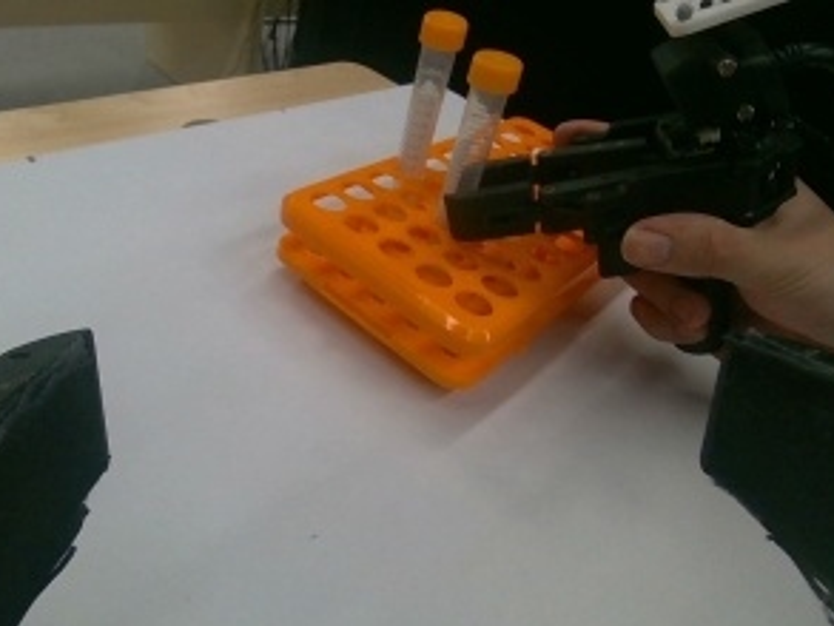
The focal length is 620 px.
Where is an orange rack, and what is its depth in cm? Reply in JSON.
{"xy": [454, 300], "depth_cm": 26.7}
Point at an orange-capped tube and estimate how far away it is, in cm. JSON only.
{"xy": [436, 69], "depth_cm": 29.6}
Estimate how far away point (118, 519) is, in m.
0.21
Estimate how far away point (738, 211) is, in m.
0.24
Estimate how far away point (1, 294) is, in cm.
28.0
